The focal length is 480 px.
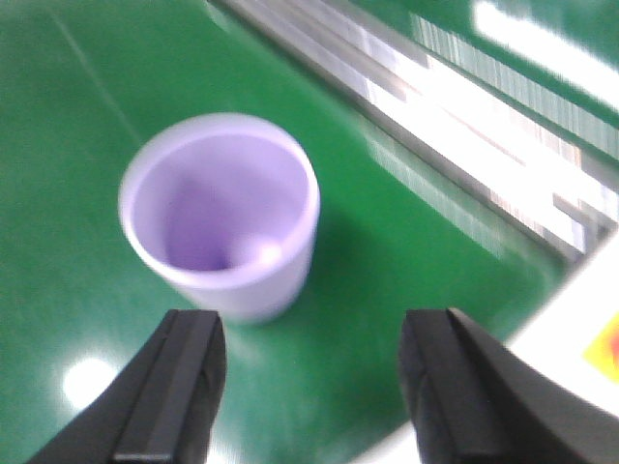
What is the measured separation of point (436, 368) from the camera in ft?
0.304

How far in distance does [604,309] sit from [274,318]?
157 mm

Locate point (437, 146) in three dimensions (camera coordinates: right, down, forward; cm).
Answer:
(8.3, -4.3, 30.3)

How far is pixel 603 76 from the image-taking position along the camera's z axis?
12.64 inches

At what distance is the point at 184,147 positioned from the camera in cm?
20.5

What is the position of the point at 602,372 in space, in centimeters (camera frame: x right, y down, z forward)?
(12.1, 6.5, 19.7)

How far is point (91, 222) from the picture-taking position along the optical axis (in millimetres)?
292

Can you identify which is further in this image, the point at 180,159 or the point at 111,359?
the point at 111,359

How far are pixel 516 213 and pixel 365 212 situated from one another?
0.287 ft

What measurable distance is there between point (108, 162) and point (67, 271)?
0.240ft

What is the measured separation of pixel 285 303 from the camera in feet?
0.832

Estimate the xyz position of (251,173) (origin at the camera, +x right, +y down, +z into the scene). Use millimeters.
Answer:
(-26, -20, 229)

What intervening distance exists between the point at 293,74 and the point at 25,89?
18.7 cm

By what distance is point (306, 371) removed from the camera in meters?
0.249

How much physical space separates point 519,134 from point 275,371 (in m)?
0.207

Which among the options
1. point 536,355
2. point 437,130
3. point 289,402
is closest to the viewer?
point 536,355

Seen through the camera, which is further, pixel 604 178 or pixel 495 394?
pixel 604 178

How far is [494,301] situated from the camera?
0.847 feet

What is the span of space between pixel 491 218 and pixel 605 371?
0.104 metres

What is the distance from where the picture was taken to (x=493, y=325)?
0.253 metres

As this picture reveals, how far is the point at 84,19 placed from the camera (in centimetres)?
36.6

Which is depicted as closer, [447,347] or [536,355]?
[447,347]

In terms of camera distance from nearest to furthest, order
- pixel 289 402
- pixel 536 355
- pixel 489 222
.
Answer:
1. pixel 536 355
2. pixel 289 402
3. pixel 489 222
